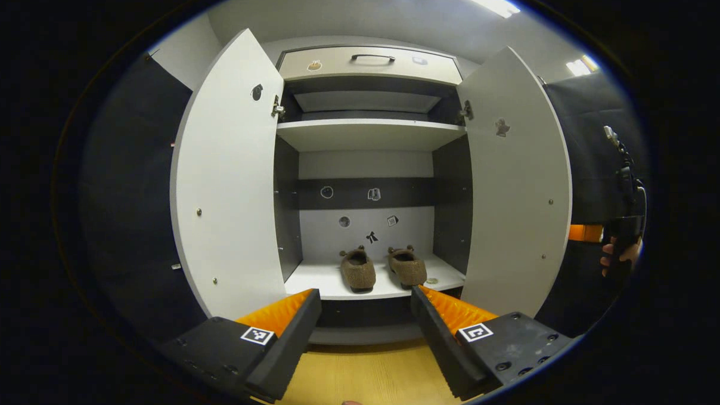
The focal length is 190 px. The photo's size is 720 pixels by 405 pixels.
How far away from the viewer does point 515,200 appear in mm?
254

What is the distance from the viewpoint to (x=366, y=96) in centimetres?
52.6

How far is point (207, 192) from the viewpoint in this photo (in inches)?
6.86

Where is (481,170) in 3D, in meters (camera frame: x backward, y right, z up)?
(-0.358, 0.270, 0.081)

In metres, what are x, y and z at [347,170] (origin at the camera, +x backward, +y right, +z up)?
(-0.678, -0.044, 0.129)

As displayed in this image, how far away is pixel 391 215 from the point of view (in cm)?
69.0

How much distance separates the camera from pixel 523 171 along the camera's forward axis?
0.749 feet

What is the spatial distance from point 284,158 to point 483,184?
0.51 metres

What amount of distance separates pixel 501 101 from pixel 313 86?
48.0 cm

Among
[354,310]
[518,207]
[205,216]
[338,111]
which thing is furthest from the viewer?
[338,111]

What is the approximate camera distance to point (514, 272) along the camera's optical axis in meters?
0.23

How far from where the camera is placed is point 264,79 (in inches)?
10.84

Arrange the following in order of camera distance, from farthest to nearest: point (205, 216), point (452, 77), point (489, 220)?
point (452, 77) → point (489, 220) → point (205, 216)

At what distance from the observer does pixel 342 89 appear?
1.548ft

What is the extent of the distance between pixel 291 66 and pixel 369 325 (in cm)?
89.2

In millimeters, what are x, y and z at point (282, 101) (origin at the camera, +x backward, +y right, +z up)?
(-397, -202, 293)

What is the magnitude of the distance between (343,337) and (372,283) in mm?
228

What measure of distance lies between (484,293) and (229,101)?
620 mm

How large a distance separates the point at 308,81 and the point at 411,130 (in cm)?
32.1

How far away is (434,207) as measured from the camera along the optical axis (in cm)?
67.9

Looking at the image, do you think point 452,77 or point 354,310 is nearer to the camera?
point 452,77

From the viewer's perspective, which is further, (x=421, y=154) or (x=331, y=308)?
(x=421, y=154)

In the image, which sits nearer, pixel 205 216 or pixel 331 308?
pixel 205 216
